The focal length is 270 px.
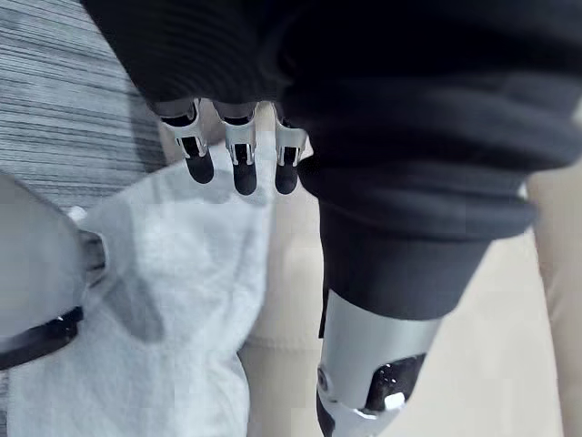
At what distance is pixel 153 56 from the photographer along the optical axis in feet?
0.240

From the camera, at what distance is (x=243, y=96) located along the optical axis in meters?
0.081

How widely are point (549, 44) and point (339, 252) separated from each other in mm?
57

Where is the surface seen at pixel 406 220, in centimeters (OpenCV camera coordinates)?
(2.4, -0.1, 6.1)

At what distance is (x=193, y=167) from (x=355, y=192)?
0.458ft

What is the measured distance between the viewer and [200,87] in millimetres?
81

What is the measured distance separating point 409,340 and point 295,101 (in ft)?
0.230

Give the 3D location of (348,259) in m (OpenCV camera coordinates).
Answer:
(0.014, 0.009, 0.075)

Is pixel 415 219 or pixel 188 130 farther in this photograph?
pixel 188 130

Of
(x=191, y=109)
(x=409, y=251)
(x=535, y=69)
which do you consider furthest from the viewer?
(x=191, y=109)

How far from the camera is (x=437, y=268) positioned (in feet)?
0.225

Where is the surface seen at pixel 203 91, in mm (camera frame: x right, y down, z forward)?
(-28, -40, 82)

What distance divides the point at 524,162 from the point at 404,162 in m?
0.024

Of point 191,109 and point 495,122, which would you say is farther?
point 191,109

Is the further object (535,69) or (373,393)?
(373,393)

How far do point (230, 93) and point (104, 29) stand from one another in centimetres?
3.2

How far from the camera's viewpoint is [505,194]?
0.062 metres

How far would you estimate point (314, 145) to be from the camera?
0.232 feet

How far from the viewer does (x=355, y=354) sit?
0.270ft

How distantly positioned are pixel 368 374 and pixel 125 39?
0.362 ft

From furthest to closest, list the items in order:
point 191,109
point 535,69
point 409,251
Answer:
1. point 191,109
2. point 409,251
3. point 535,69

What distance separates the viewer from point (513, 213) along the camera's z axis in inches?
2.42

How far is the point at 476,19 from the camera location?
4.2 cm
